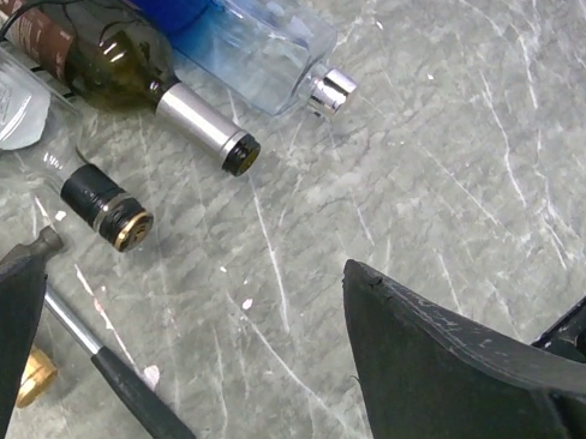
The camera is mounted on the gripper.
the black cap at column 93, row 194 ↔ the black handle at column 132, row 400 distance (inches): 4.9
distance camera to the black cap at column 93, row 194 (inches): 10.9
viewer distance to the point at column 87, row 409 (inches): 11.8
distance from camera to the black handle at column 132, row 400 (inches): 11.8
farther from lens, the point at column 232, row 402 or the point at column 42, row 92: point at column 232, row 402
